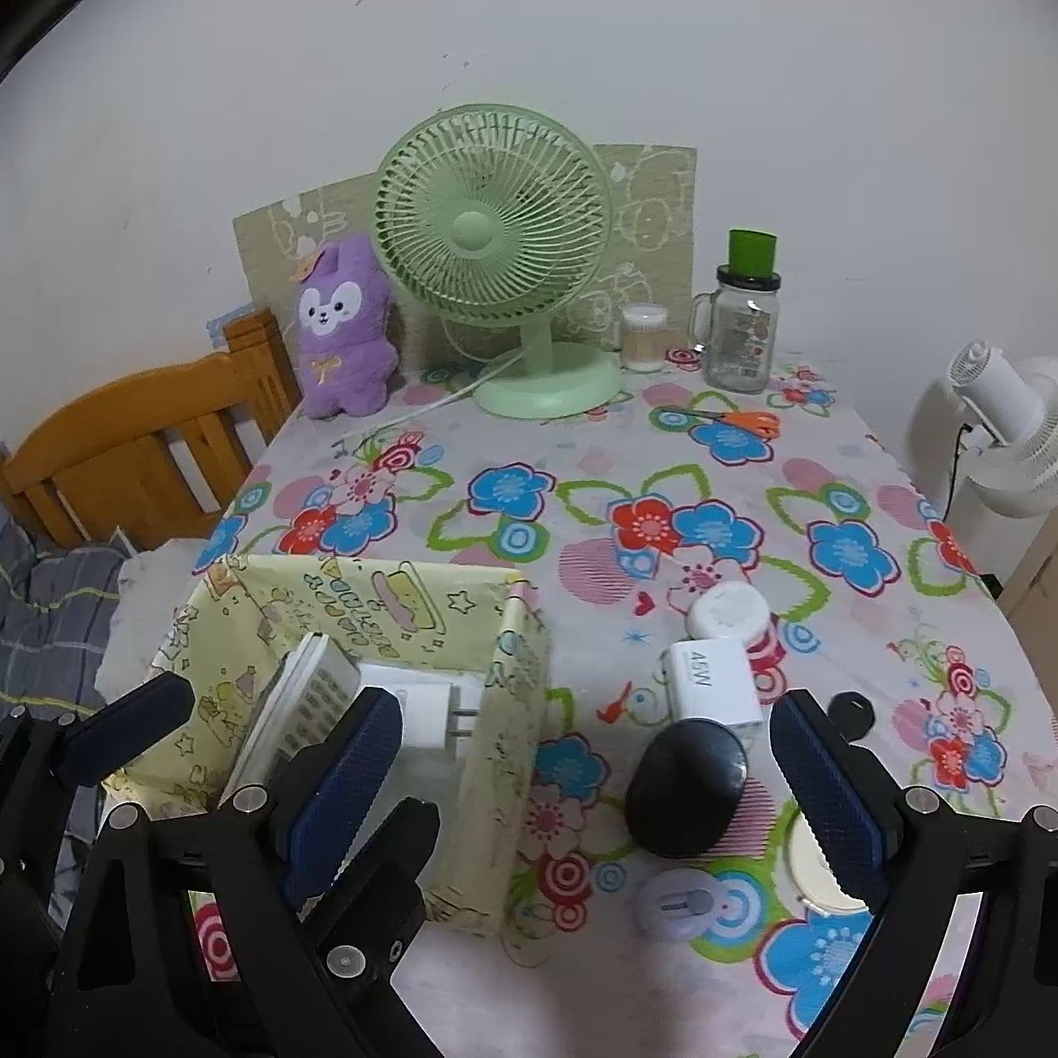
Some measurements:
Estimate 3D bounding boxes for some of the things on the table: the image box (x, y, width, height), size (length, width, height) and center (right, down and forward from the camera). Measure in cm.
black oval object: [624, 718, 124, 141], [6.5, 5.3, 3.5], [7.5, 13.1, 21.4] cm

